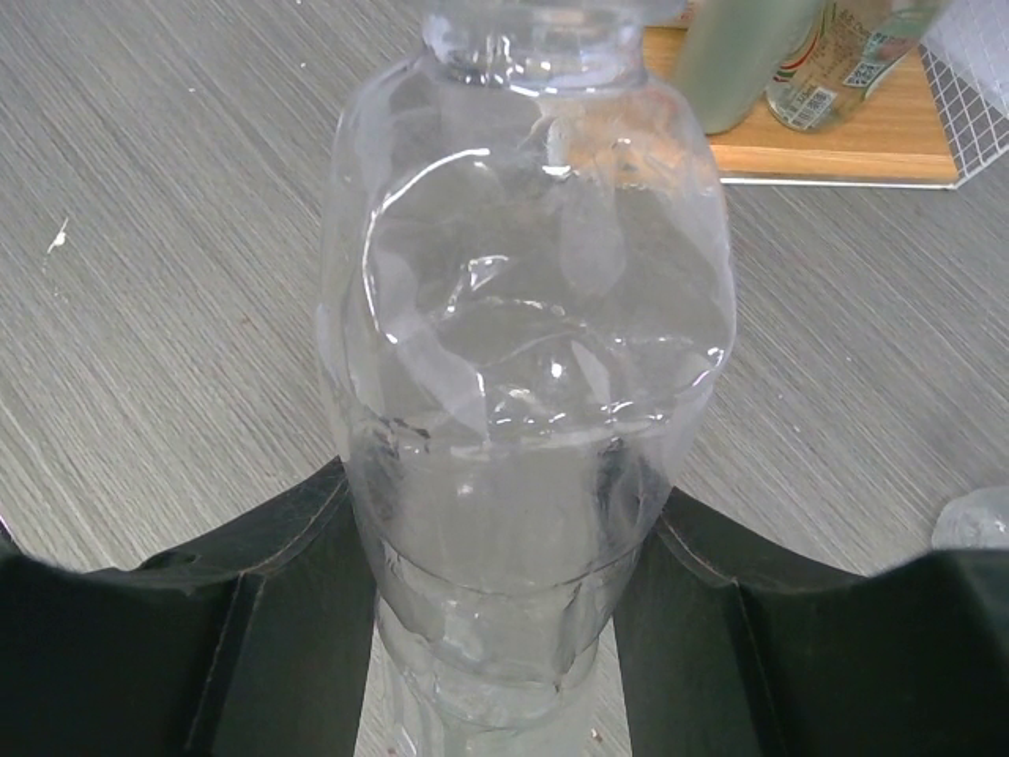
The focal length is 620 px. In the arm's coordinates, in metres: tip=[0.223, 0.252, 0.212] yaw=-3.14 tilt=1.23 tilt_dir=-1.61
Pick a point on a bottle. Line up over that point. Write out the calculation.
Bottle: at (733, 51)
Going straight down, the gripper lands at: (459, 535)
Offset right in the image ≈ 0.144 m
Offset up in the image ≈ 0.266 m
Image right, in the arm's axes = (cos(yaw), sin(yaw)) = (cos(-3.14), sin(-3.14)) = (-1.000, -0.002)
Image up, in the arm's axes = (-sin(yaw), cos(yaw)) = (0.002, -1.000)
Move = offset right × image right + offset up × image up = 0.144 × (-1.000, -0.002) + 0.266 × (0.002, -1.000) = (-0.143, -0.266) m
Target = tip + move = (0.223, 0.252) + (-0.143, -0.266) = (0.080, -0.014) m
Length of the move = √((-0.143)² + (-0.266)²) = 0.302 m
Lined up to begin with (within 0.02 m)? 0.302 ≥ 0.02, so no
